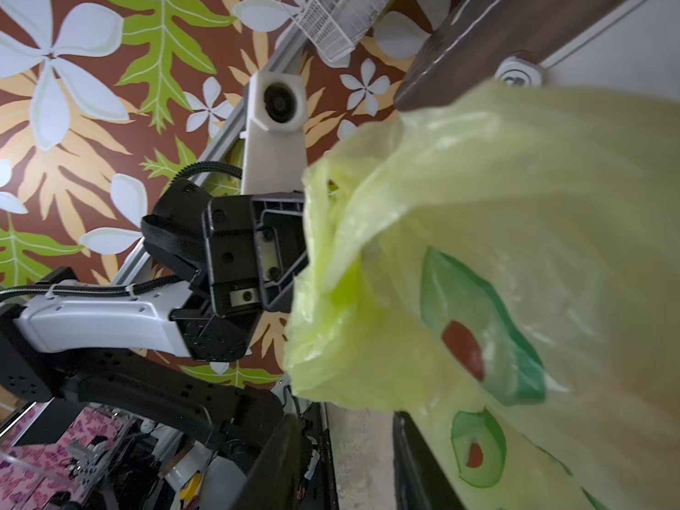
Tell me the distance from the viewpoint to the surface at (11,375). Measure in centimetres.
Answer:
34.0 cm
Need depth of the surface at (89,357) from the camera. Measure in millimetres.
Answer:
373 mm
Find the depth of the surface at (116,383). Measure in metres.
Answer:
0.373 m
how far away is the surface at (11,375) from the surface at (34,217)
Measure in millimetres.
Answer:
388 mm
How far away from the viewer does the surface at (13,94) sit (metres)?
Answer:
0.539 m
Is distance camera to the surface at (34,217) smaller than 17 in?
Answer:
no
